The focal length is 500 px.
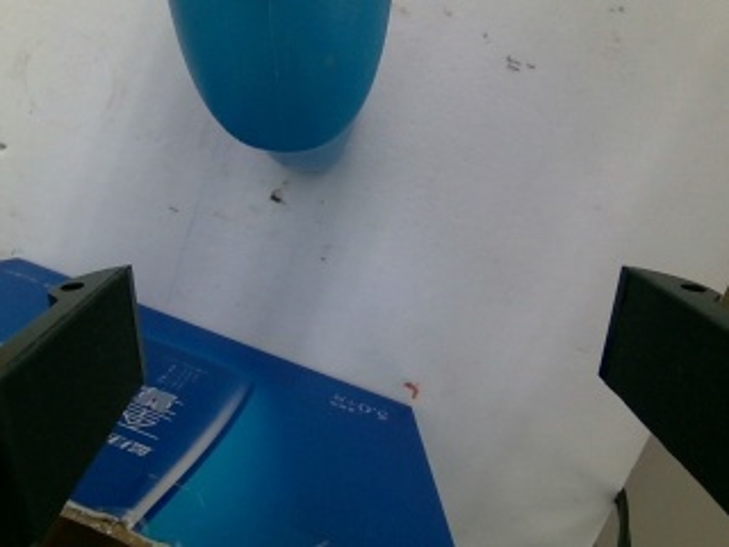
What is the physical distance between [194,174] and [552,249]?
0.666ft

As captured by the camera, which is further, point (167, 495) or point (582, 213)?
point (582, 213)

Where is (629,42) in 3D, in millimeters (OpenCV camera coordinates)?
(138, -121, 267)

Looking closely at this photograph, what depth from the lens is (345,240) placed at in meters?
0.277

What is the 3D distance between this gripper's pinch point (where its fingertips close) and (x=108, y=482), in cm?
9.9

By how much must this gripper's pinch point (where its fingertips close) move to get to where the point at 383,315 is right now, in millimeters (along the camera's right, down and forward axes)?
(9, 17, 172)

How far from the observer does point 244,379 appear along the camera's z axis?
241mm

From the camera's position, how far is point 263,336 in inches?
11.17

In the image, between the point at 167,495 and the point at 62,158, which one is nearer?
the point at 167,495

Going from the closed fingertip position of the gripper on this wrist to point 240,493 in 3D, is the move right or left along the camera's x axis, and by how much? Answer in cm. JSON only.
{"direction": "left", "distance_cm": 4.2}

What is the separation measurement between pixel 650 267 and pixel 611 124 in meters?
0.083

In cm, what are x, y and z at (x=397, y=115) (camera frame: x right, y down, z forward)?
(1.7, -8.5, 26.7)

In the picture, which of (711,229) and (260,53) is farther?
(711,229)

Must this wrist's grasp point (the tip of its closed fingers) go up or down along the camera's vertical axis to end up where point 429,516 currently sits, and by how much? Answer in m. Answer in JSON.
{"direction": "down", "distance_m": 0.087}

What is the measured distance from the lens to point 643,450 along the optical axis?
310 mm

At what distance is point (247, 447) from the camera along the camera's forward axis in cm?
18.7

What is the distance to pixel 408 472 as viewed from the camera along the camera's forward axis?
8.59 inches

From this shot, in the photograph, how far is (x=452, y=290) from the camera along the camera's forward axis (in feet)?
0.935

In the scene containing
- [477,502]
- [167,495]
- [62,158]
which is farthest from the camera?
[477,502]

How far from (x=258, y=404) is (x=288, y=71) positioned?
15.9 cm

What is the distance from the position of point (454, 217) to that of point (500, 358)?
0.087m

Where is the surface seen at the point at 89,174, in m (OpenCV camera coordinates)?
(-0.153, -0.055, 0.263)

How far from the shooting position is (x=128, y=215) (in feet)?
0.880

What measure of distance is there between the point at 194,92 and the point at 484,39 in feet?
0.509

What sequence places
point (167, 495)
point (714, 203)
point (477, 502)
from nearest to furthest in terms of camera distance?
1. point (167, 495)
2. point (714, 203)
3. point (477, 502)

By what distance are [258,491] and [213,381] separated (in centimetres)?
7.2

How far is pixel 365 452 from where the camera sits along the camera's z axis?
0.722 ft
